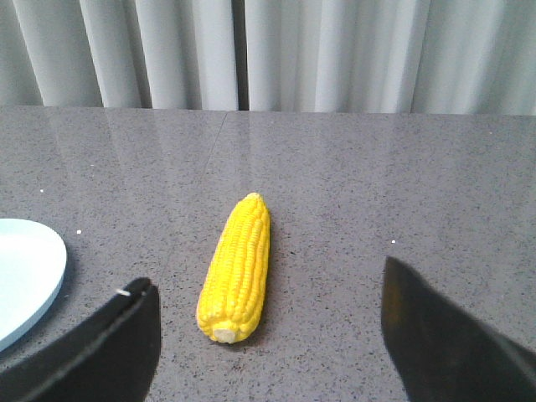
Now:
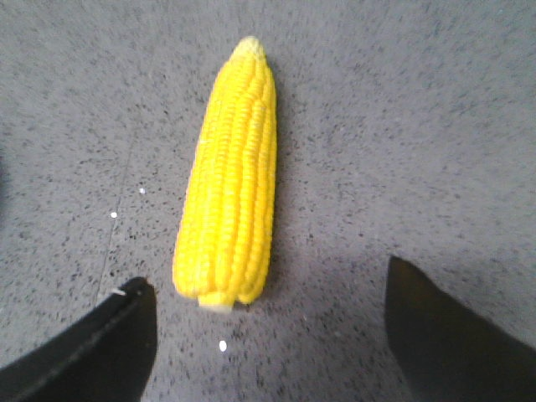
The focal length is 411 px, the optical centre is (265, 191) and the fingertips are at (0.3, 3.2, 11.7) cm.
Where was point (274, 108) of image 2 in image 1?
[268, 227]
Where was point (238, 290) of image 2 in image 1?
[240, 316]
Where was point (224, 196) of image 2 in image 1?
[235, 263]
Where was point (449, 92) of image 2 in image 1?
[385, 230]
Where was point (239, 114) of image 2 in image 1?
[246, 224]
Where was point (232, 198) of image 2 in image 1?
[239, 264]
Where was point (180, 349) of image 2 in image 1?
[193, 376]
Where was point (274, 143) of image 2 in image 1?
[267, 245]
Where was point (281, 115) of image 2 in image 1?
[273, 239]
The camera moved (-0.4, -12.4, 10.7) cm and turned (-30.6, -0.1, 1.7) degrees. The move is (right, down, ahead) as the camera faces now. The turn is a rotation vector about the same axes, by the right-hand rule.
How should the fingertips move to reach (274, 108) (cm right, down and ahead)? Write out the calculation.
Match in image 1: (268, 227)
Lens distortion: small
With the camera's turn undone = (268, 227) rotated by (30.6, 0.1, -1.7) degrees = (267, -6)
Shift in y = -6 - 108 = -114 px
Pixels from centre = -6 - 191 = -197 px
Depth = (focal length × move down - pixels from centre × move ahead) / shift = (411 × (-12.4) - (-197) × 10.7) / (-114) = (-5096.4 - (-2107.9)) / (-114) = -2988.5 / (-114) = 26.2 cm
Right of the camera = (x - centre x) × depth / focal length = (274 - 265) × 26.2 / 411 = 0.6 cm
Down from the camera = (y - centre y) × depth / focal length = (108 - 191) × 26.2 / 411 = -5.3 cm
Offset = (right, down, depth) - fingertips = (0.6, -5.3, 26.2) - (0.3, 3.2, 11.7) = (0.3, -8.5, 14.5) cm
Between the fingers? no
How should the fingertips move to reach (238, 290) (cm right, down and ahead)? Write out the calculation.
Match in image 1: (240, 316)
Lens distortion: small
With the camera's turn undone = (240, 316) rotated by (30.6, 0.1, -1.7) degrees = (241, 92)
Shift in y = 92 - 290 = -198 px
Pixels from centre = 92 - 191 = -99 px
Depth = (focal length × move down - pixels from centre × move ahead) / shift = (411 × (-12.4) - (-99) × 10.7) / (-198) = (-5096.4 - (-1059.3)) / (-198) = -4037.1 / (-198) = 20.4 cm
Right of the camera = (x - centre x) × depth / focal length = (238 - 265) × 20.4 / 411 = -1.3 cm
Down from the camera = (y - centre y) × depth / focal length = (290 - 191) × 20.4 / 411 = 4.9 cm
Offset = (right, down, depth) - fingertips = (-1.3, 4.9, 20.4) - (0.3, 3.2, 11.7) = (-1.6, 1.7, 8.7) cm
Between the fingers? no
